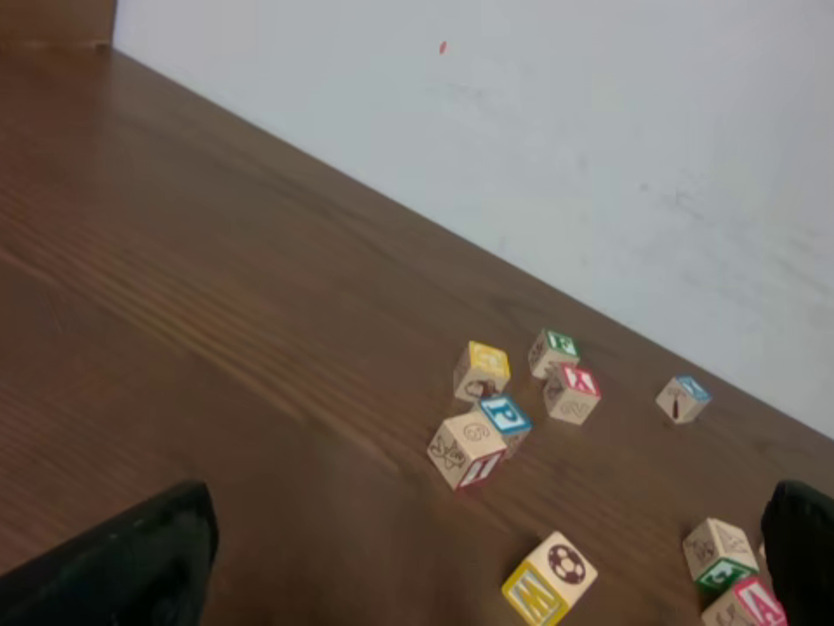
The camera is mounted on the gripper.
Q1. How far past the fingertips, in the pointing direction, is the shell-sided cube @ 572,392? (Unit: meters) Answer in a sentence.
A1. The gripper's remaining advance to be level with the shell-sided cube @ 572,392 is 0.277 meters.

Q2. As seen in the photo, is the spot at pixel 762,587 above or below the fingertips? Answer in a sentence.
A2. In the photo, the spot at pixel 762,587 is below the fingertips.

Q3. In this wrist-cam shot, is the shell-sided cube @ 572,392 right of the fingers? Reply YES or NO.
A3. YES

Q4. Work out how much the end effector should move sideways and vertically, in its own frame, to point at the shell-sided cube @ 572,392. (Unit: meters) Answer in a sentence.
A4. To center the shell-sided cube @ 572,392 on the tool axis, the gripper moves 0.065 meters to the right and 0.163 meters down.

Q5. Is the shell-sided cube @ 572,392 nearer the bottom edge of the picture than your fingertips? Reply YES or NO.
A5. NO.

